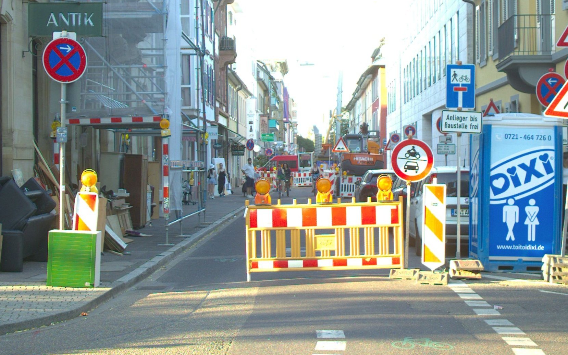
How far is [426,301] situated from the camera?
1345 cm

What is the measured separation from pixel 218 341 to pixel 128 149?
73.2 feet

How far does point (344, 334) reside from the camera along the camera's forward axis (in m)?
10.6

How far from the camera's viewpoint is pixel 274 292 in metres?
14.5

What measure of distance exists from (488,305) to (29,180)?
9.33m

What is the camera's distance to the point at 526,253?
16927 mm

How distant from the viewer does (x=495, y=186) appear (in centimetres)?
1692

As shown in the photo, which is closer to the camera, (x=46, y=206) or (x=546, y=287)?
(x=546, y=287)

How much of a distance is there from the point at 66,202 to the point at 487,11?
88.3 ft

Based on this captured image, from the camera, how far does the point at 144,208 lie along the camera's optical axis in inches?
1088

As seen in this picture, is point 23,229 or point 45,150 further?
point 45,150

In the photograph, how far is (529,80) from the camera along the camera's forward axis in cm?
3181

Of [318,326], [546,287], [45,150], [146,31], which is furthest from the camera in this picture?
[146,31]

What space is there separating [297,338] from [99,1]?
1319cm

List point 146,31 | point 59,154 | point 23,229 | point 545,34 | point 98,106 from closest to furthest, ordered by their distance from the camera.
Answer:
1. point 23,229
2. point 59,154
3. point 146,31
4. point 98,106
5. point 545,34

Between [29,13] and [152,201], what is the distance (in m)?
8.57

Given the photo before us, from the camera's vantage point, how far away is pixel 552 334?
10960mm

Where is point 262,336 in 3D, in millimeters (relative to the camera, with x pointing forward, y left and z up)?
(10523, 188, -1415)

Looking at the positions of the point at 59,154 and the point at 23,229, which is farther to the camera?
the point at 59,154

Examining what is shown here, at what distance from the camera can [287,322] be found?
11.5 m

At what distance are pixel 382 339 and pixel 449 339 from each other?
588 millimetres

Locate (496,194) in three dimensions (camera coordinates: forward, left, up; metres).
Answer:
(16.80, -3.03, -0.24)

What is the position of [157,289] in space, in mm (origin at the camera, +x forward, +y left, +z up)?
(15771, 1703, -1500)
